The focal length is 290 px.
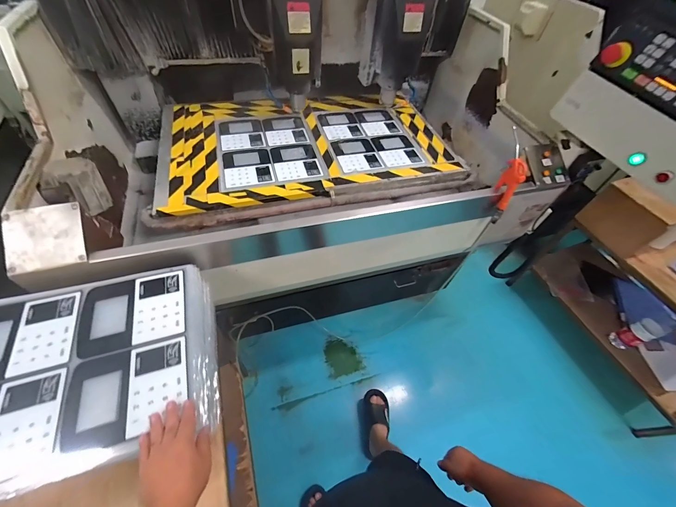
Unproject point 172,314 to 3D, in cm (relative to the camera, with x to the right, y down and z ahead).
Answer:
(-32.9, 12.1, 56.9)

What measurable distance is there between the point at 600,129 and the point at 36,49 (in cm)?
153.2

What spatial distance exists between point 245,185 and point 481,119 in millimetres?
959

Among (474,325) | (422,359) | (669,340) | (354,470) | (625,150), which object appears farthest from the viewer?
(422,359)

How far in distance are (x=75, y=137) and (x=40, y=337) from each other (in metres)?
0.646

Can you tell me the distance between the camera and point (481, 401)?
6.882ft

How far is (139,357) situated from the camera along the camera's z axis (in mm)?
516

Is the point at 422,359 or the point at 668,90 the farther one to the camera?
the point at 422,359

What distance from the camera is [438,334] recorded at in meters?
2.078

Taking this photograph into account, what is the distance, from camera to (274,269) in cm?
96.1

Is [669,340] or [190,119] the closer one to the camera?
[190,119]

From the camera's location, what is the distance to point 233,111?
3.576 ft

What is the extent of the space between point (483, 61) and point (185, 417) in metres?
1.405

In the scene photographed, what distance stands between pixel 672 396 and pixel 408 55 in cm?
170.3

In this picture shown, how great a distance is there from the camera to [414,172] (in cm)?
94.9

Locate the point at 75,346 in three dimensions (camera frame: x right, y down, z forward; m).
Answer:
(-0.479, 0.170, 0.519)

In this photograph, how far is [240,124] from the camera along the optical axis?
1042 millimetres

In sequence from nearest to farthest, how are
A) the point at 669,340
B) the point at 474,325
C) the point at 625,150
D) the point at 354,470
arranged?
the point at 625,150
the point at 354,470
the point at 669,340
the point at 474,325

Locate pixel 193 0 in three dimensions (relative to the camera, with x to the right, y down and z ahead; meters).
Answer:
(-0.444, -0.777, 0.876)

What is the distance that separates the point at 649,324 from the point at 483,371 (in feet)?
3.336

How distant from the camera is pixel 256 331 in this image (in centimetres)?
124.2

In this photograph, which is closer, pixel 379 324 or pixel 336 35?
pixel 336 35

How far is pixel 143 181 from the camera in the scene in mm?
1149
